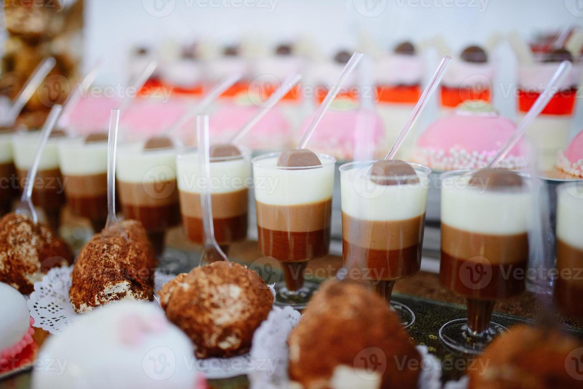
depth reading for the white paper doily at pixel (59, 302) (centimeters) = 38.3
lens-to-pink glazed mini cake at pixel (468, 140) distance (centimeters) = 40.6
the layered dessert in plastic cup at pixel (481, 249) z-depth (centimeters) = 31.9
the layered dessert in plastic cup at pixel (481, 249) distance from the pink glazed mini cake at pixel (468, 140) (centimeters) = 10.8
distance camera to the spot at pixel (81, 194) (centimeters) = 48.2
